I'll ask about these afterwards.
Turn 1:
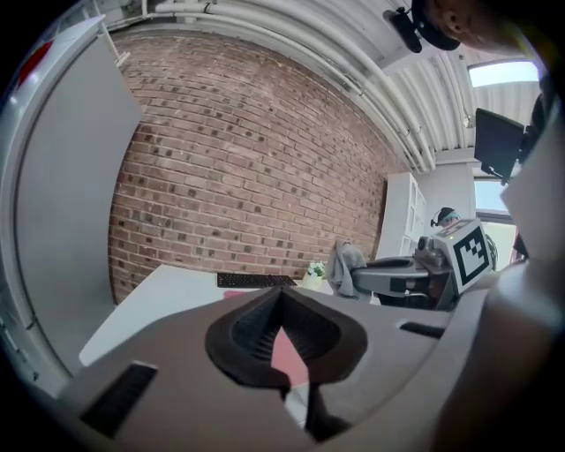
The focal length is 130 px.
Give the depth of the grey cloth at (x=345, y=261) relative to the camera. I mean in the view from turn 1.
172 mm.
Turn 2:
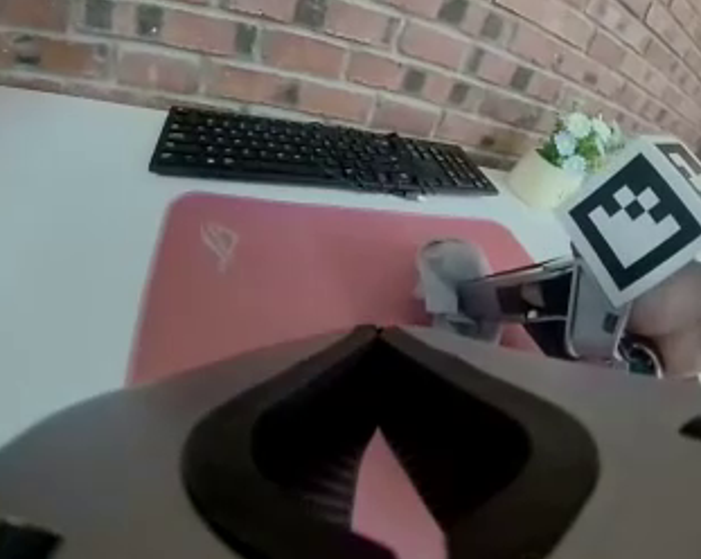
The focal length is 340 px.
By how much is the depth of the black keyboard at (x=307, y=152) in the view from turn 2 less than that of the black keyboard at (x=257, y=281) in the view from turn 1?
304 mm.
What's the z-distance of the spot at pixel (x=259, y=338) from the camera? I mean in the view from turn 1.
67 mm.
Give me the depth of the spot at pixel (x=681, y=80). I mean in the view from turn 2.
536 mm.
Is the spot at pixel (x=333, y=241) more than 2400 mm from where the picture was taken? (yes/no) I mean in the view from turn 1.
No.
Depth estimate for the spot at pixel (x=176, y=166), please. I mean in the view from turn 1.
543 mm.
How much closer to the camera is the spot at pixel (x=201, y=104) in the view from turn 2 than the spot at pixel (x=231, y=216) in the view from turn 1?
301 mm.
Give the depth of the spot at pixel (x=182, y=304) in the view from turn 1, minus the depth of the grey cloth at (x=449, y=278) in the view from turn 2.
73 mm.
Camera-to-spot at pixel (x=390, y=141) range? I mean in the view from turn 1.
1403 mm.
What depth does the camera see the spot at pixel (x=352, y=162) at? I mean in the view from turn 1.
1052 mm.
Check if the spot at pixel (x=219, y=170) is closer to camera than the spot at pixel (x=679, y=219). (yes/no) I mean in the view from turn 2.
No.
